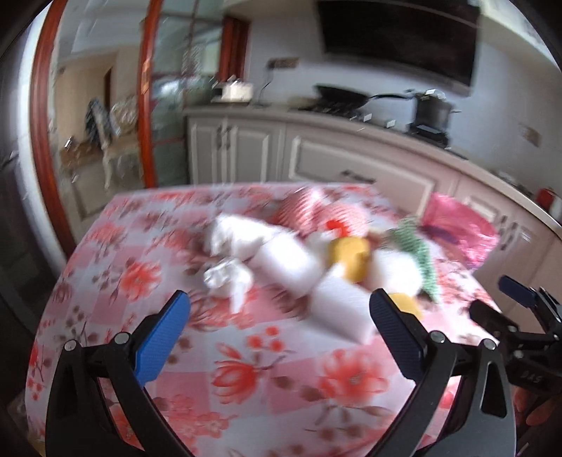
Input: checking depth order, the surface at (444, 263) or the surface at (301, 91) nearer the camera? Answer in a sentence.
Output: The surface at (444, 263) is in front.
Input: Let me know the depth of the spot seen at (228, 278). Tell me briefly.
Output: Somewhere near 25.4 cm.
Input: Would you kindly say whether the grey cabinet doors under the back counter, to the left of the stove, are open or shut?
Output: Those cabinet doors are shut.
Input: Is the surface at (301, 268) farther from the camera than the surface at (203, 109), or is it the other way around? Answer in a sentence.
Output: The surface at (203, 109), it's more distant.
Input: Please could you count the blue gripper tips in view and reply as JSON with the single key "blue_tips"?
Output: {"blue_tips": 2}
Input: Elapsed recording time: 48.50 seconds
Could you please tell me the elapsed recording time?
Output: The elapsed recording time is 48.50 seconds.
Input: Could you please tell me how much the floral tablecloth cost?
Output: I'm afraid the photo can't show what the tablecloth cost.
